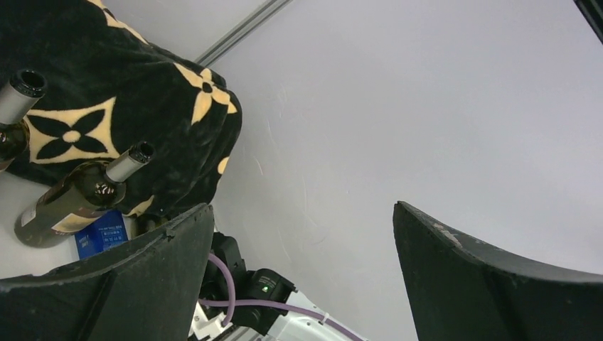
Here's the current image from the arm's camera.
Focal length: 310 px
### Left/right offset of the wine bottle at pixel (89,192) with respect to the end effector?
297 mm left.

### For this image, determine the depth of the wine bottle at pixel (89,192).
~420 mm.

